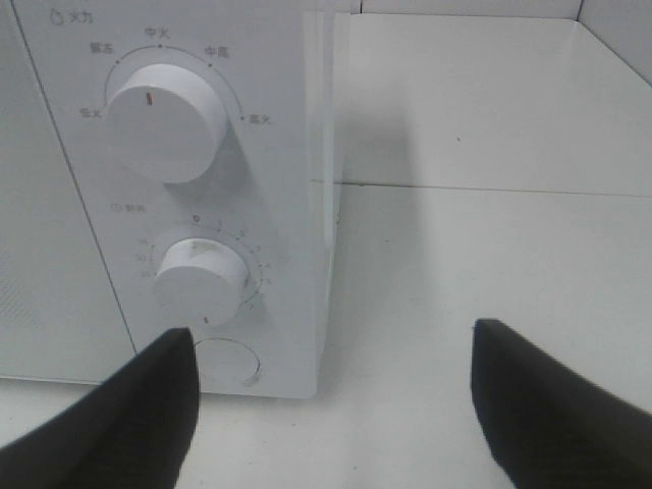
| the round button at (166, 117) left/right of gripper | Left |
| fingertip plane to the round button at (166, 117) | 6.8 centimetres |
